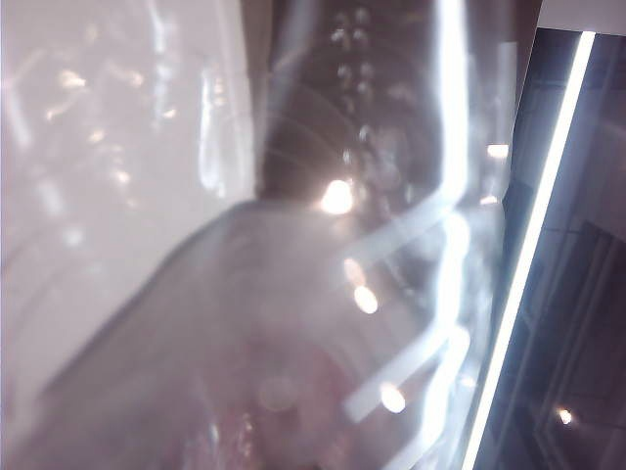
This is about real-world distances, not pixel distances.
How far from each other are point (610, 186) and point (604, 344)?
4.209ft

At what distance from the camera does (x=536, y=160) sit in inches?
185.56

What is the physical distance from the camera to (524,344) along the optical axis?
4.35 metres

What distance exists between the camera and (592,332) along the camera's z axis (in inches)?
148.83

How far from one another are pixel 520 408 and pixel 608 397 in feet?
3.25

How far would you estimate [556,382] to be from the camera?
414.1 cm

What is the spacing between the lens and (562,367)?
4.08 m

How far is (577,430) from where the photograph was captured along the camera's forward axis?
151.60 inches

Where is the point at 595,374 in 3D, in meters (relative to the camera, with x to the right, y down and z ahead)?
(2.306, 1.174, 3.721)

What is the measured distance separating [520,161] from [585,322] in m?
2.05

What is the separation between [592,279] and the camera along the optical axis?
12.481ft

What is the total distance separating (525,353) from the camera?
4.35m

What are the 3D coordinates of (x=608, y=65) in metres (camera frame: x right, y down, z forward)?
(2.350, -1.363, 3.604)

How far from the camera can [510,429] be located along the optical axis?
4.45 metres

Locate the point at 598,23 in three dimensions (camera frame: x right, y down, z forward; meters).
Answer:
(1.104, -0.827, 1.754)
